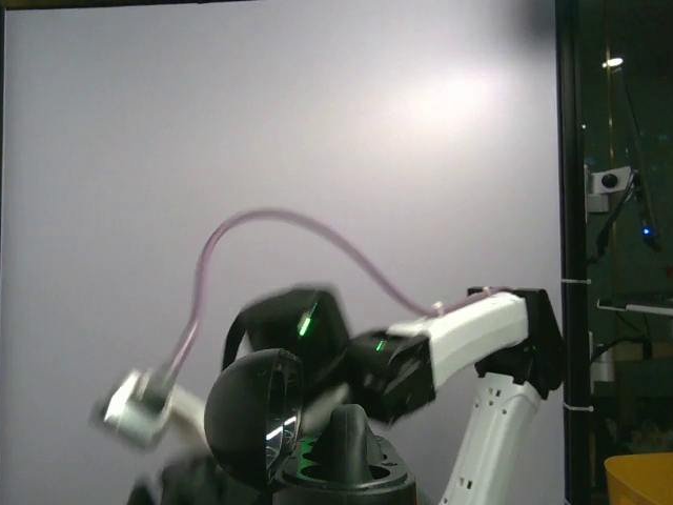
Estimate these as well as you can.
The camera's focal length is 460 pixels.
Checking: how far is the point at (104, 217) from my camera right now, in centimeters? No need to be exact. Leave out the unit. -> 80
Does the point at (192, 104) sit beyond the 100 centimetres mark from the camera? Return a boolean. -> false
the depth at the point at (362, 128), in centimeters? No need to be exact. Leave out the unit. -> 78
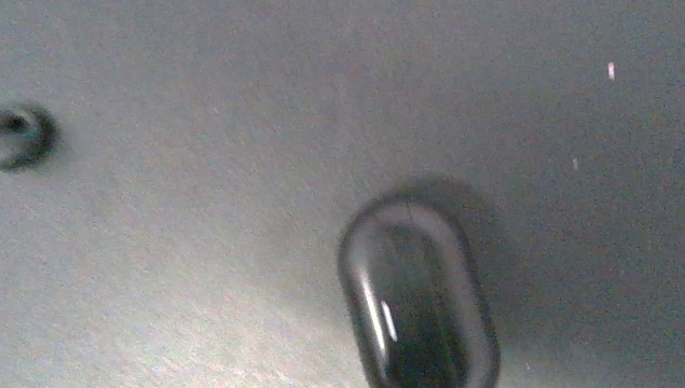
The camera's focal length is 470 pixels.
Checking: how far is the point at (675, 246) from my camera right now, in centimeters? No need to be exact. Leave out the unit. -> 14
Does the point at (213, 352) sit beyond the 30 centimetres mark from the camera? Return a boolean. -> false
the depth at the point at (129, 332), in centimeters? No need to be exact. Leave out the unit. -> 16
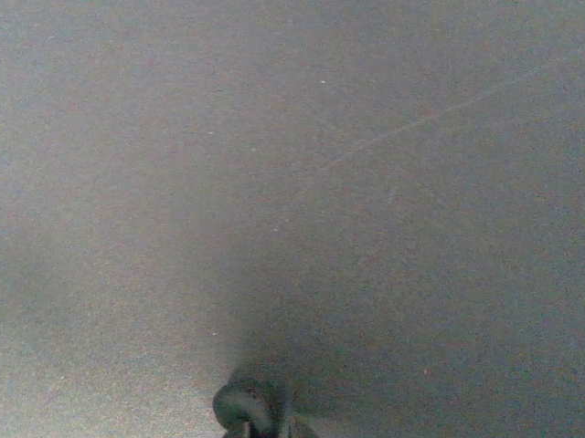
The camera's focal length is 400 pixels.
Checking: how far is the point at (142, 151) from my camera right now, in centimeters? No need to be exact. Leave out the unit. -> 14
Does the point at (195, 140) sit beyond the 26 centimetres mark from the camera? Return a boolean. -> false
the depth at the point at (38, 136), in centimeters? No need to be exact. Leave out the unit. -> 14
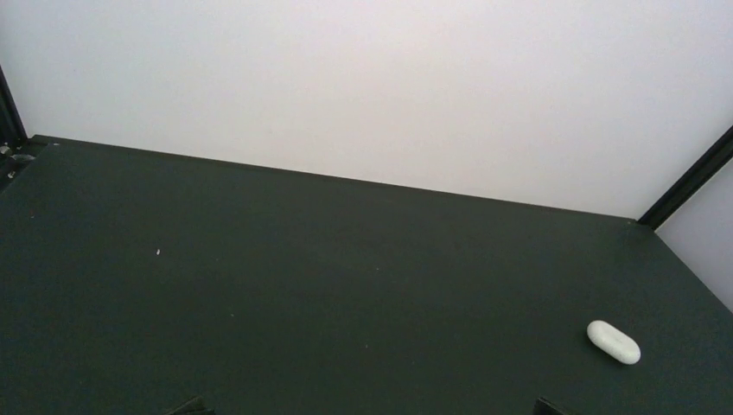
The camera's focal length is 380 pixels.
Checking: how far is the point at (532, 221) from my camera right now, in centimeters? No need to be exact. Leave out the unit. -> 69
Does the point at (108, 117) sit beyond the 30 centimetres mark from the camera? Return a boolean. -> true
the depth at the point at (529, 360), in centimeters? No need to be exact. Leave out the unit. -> 46
